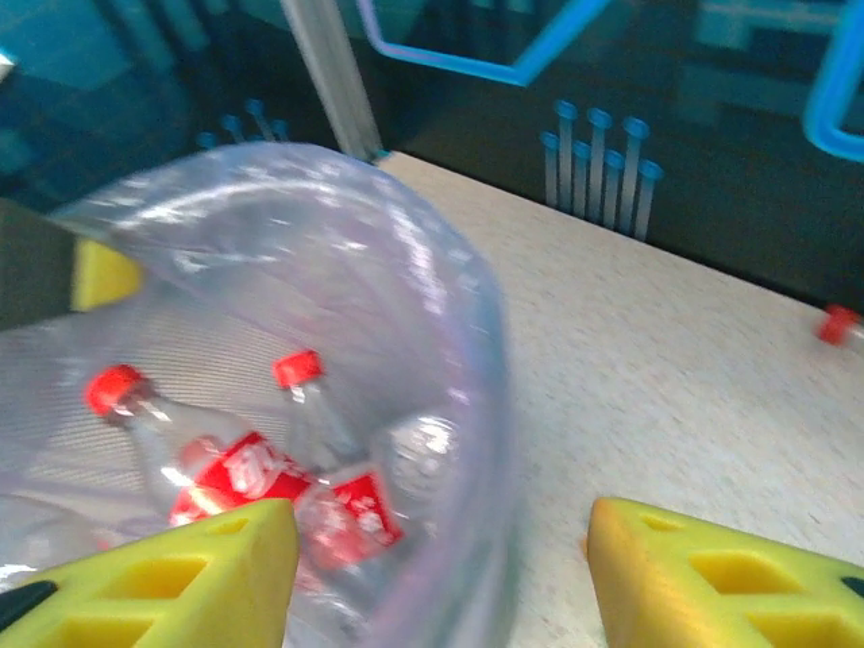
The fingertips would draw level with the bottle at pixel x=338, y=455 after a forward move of 19cm.
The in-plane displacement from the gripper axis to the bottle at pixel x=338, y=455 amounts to 6cm to the left and 14cm down.
